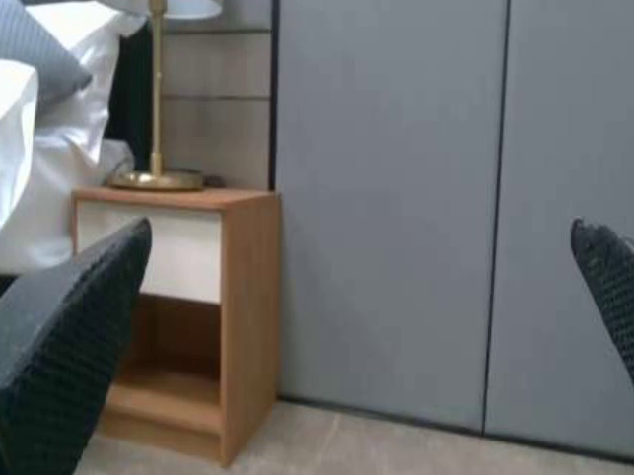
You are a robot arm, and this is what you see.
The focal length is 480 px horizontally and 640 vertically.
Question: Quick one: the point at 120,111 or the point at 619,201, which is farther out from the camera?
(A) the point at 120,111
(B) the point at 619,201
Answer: A

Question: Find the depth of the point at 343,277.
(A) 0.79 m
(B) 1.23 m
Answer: B

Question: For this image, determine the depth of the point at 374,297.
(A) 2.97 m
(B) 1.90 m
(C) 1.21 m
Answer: C

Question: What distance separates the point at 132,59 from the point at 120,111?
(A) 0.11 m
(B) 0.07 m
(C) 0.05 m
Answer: A

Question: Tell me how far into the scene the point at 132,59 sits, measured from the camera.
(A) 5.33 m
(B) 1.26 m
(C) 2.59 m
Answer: B

